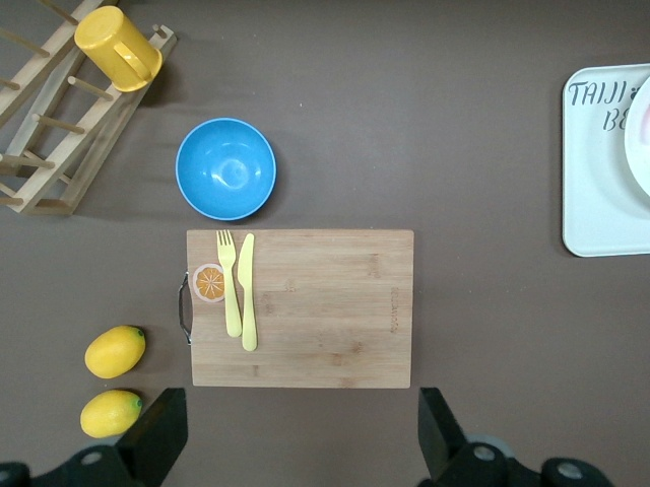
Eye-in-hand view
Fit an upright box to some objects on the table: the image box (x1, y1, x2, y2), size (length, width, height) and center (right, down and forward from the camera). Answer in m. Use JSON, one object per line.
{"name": "yellow lemon", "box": [84, 326, 145, 378], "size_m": [0.075, 0.061, 0.056], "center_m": [-0.297, 0.154, 0.575]}
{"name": "blue bowl", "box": [176, 118, 276, 220], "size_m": [0.133, 0.130, 0.044], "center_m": [-0.134, -0.102, 0.554]}

